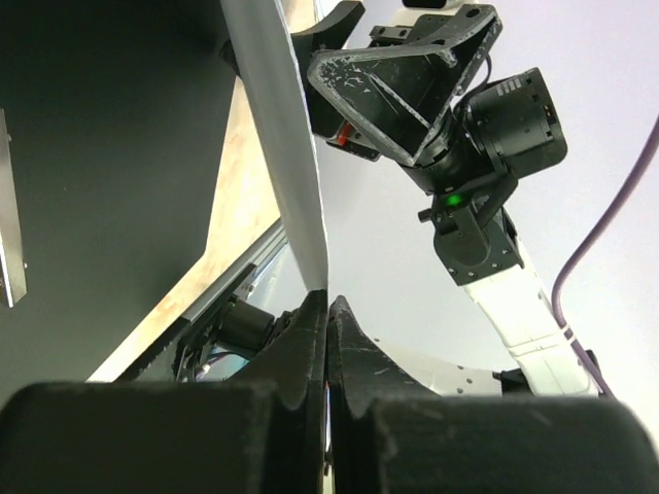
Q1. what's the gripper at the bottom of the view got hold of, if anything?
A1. its dark fingers are pinching the end of a thin, pale, flat piece.

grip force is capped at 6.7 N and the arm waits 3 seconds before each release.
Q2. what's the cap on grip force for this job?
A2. 6.7 N

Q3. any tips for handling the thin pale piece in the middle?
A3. grip it gently and avoid bending it

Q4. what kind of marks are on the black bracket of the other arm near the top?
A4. pale scuffs and scratches along its edges

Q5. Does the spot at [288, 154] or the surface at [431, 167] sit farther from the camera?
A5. surface at [431, 167]

